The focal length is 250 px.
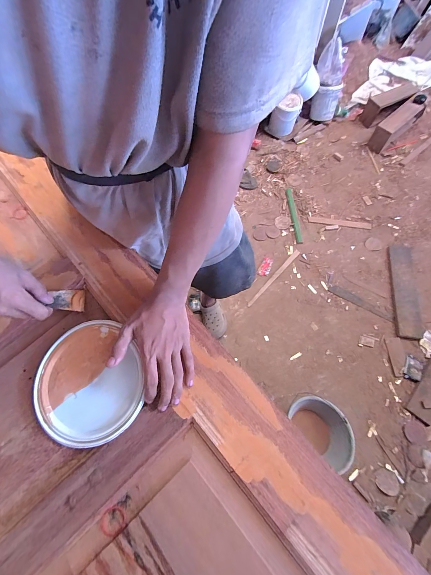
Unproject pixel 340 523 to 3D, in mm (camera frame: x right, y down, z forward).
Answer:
(157, 297, 312)

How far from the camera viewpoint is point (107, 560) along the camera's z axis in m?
0.315

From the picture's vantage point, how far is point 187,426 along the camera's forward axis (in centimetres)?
35.9

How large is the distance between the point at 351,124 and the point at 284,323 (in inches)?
66.05

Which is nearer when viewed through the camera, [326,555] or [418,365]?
[326,555]

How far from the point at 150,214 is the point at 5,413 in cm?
37.9

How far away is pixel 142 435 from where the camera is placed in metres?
0.355

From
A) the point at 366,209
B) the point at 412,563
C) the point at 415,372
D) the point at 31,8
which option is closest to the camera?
the point at 31,8

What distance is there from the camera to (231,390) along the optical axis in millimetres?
372

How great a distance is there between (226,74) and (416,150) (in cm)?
225.0

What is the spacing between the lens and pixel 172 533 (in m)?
0.322

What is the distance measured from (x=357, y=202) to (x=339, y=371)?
1.037 metres

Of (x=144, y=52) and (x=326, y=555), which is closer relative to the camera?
(x=144, y=52)

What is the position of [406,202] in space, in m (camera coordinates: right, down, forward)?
(1.182, -0.525, 1.530)

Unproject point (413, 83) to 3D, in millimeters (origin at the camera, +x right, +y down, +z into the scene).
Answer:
(1569, -1619, 1963)

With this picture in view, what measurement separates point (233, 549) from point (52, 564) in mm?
232

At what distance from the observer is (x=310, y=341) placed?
1.266 m

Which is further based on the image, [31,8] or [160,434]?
[160,434]

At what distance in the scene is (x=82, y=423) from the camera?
0.366m

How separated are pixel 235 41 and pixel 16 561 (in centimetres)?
60.2

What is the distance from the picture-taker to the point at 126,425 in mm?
355

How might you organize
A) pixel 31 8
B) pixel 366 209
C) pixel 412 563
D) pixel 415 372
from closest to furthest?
pixel 31 8, pixel 412 563, pixel 415 372, pixel 366 209

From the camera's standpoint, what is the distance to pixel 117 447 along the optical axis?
1.147 ft
